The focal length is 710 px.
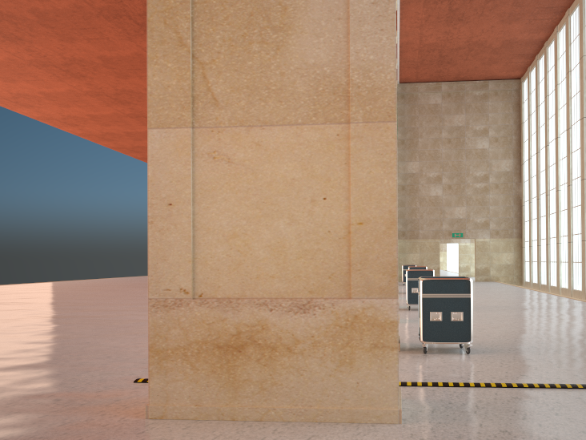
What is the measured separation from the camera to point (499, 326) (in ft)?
64.9

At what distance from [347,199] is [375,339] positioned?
167cm

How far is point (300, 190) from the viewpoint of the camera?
8.47 metres

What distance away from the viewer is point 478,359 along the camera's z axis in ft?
43.6

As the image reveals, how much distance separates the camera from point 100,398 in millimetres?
9859

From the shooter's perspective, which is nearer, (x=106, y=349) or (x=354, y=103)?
(x=354, y=103)

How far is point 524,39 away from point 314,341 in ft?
154

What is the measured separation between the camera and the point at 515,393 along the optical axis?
9.82 metres

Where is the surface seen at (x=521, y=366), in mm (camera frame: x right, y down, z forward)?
(4053, 2596, 12328)

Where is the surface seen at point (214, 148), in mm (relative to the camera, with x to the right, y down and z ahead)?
(-951, -858, 8656)

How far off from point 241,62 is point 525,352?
9012 millimetres

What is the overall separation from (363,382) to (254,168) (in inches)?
112

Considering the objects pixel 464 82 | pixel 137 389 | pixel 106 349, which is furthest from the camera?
pixel 464 82

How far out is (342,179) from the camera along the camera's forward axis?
8.40 metres

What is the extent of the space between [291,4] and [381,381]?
4.60 metres

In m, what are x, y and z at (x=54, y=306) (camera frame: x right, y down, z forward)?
(-10.25, 3.74, 30.75)

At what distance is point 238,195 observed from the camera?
28.1ft

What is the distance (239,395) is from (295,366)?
766 mm

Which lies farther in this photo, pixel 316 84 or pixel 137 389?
pixel 137 389

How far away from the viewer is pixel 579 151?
4165 cm

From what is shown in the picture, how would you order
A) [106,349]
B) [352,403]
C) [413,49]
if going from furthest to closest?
[413,49]
[106,349]
[352,403]

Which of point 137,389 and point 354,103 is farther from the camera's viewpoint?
point 137,389

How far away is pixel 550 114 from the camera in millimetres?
49568
